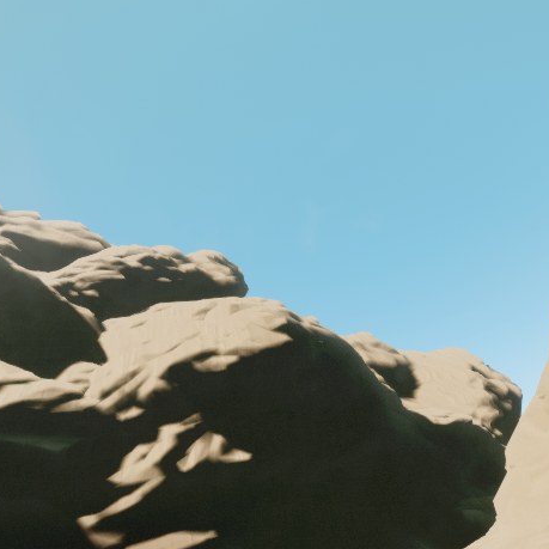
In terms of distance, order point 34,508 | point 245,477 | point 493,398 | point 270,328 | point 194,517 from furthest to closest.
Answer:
point 493,398
point 270,328
point 245,477
point 194,517
point 34,508

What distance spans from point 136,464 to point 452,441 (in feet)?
143

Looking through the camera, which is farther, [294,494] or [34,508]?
[294,494]

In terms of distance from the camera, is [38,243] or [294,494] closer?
[294,494]

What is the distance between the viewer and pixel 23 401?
32.7 meters

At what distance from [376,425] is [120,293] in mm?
39524

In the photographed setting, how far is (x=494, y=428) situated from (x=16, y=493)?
6624cm

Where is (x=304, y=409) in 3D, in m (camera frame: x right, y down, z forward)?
(3.44, 15.02, 40.92)

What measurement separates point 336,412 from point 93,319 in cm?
3114

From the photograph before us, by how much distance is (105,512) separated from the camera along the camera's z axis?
27679 mm

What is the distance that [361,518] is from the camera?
3512 cm

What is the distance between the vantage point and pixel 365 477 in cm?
4080

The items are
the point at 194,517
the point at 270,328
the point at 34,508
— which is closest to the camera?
the point at 34,508

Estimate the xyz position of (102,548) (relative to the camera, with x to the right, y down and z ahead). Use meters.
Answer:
(-11.47, 18.57, 25.77)

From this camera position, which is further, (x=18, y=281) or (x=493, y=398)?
(x=493, y=398)

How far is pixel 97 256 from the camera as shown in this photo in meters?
59.6

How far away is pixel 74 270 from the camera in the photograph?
56.2 meters

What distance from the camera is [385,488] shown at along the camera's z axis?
3999 cm

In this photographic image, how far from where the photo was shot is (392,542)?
34.0m

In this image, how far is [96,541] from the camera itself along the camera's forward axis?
25969mm

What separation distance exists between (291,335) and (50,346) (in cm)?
2643

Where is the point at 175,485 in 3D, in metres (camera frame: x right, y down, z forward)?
(-8.03, 17.49, 31.29)

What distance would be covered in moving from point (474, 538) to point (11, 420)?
148ft
